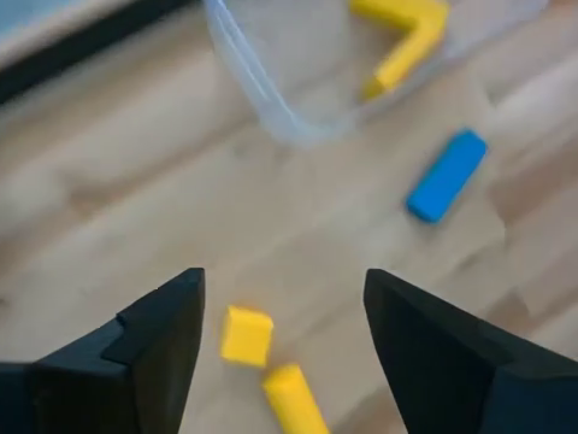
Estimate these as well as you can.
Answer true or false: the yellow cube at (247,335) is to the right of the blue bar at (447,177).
False

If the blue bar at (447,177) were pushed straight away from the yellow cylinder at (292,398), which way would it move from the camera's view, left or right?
Right

